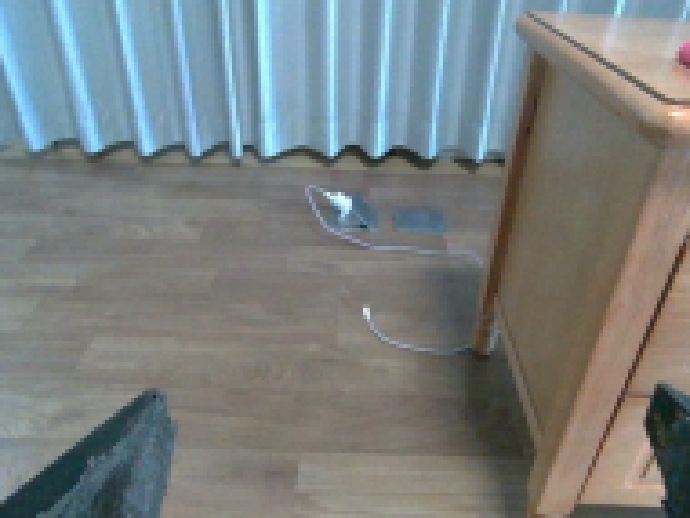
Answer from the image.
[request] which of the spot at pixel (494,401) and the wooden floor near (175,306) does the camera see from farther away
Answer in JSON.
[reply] {"answer": "wooden floor near (175,306)"}
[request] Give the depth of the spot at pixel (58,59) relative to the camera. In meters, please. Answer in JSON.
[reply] {"answer_m": 1.55}
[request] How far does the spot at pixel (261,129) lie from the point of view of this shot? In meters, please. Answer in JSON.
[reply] {"answer_m": 1.65}
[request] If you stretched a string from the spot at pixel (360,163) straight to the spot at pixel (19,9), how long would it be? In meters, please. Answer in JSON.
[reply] {"answer_m": 0.96}
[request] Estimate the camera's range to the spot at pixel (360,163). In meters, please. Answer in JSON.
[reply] {"answer_m": 1.73}
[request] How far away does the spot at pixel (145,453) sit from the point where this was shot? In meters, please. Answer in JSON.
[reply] {"answer_m": 0.09}
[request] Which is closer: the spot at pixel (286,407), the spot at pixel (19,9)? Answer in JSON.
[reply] {"answer": "spot at pixel (286,407)"}
